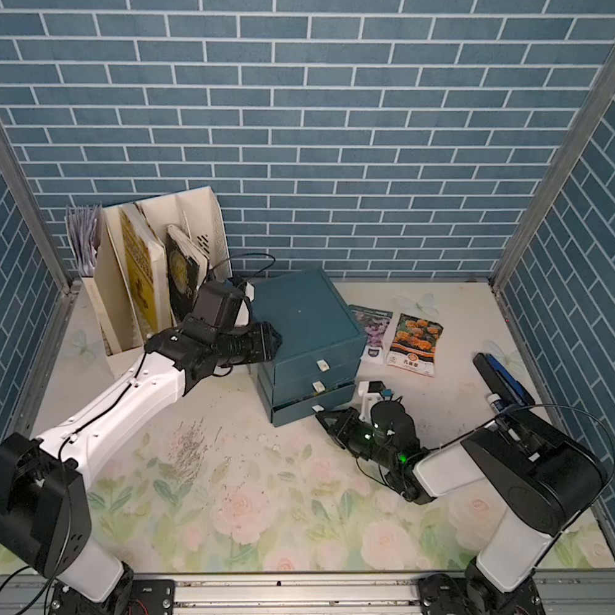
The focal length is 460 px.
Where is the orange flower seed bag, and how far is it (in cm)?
(414, 346), 109.7 cm
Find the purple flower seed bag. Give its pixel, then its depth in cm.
(376, 321), 113.7 cm
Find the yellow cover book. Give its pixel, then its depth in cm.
(148, 265), 93.0 cm
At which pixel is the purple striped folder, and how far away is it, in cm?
(84, 221), 92.7 cm
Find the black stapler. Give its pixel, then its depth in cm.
(486, 370), 102.6 cm
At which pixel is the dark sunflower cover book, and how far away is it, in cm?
(186, 260), 100.6 cm
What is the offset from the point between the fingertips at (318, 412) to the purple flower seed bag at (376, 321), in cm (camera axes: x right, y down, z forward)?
16.9, -18.7, 19.9
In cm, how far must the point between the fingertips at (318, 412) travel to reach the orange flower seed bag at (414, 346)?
32.2
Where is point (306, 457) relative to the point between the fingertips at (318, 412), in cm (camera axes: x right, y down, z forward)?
-2.5, 8.8, -1.3
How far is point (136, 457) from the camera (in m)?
0.920
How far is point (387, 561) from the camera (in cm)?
80.4
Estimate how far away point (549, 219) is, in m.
1.073
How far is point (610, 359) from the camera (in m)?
0.876
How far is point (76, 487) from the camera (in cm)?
42.7
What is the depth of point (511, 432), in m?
0.574
